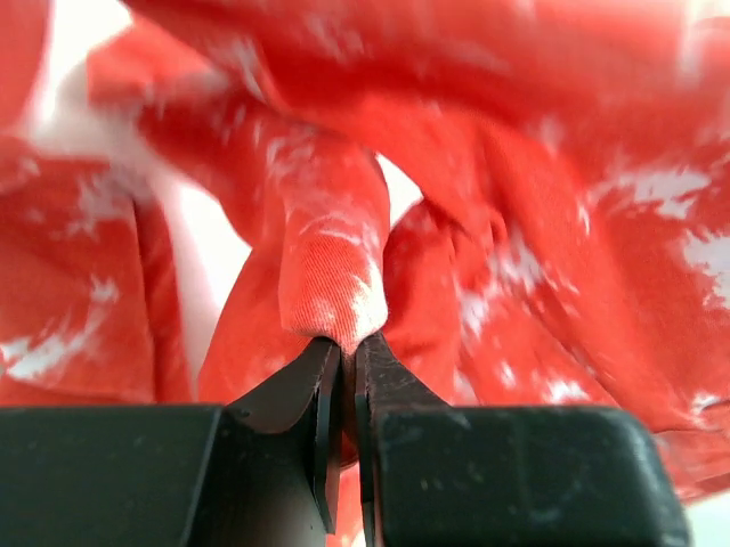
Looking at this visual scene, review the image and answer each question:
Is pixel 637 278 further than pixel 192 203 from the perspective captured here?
Yes

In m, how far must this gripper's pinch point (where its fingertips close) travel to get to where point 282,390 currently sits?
0.064

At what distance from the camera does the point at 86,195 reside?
0.517 ft

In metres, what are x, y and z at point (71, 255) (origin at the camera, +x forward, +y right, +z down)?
(0.156, -0.105, -0.009)

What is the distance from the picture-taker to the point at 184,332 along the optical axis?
174mm

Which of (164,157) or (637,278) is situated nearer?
(164,157)

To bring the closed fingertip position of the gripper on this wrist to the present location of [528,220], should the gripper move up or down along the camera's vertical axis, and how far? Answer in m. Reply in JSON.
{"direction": "up", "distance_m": 0.041}

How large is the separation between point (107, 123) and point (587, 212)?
19.1cm

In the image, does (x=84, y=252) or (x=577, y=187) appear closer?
(x=84, y=252)

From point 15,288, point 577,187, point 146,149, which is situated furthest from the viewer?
point 577,187

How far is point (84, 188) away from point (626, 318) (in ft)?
0.745

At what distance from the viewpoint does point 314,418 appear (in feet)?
0.252

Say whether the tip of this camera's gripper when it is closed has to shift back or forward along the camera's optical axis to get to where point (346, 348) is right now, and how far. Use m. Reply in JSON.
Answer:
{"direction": "back", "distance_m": 0.032}

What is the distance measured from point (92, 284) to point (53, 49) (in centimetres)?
7.9

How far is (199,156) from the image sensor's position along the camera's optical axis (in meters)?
0.166

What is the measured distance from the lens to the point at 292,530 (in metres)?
0.065

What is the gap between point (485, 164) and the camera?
6.89 inches

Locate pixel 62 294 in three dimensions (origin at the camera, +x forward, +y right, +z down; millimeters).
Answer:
(152, -106, 5)

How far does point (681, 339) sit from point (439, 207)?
0.415 feet

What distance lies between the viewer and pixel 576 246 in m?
0.192

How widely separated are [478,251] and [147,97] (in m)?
0.140

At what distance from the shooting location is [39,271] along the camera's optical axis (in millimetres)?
149

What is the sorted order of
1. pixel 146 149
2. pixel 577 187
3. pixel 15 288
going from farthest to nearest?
pixel 577 187, pixel 146 149, pixel 15 288

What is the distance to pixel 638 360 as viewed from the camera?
0.662 feet

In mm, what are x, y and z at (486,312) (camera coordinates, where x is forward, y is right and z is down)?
(196, 52, 14)

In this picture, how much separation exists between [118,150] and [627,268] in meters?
0.214

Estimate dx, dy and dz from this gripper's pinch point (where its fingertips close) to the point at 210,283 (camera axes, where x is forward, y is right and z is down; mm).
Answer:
(26, -56, -15)
